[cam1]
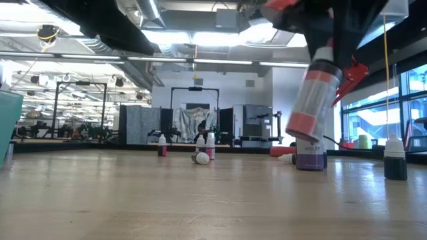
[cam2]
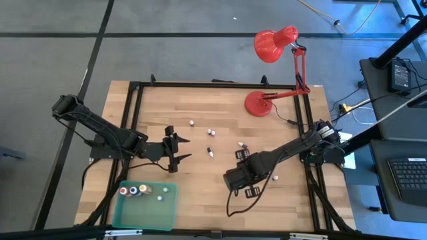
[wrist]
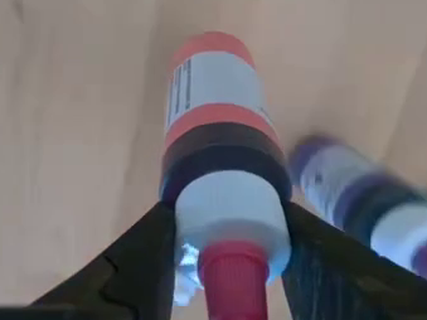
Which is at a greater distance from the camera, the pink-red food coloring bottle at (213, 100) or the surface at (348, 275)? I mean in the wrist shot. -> The pink-red food coloring bottle at (213, 100), by depth.
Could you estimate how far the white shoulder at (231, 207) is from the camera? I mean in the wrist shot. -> Estimated at 3.4 inches.
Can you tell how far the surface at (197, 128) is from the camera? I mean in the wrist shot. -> Roughly 4.1 inches from the viewpoint.
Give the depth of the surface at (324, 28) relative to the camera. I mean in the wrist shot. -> About 8.2 inches.
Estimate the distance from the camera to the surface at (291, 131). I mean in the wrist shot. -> 8.9 inches from the camera.
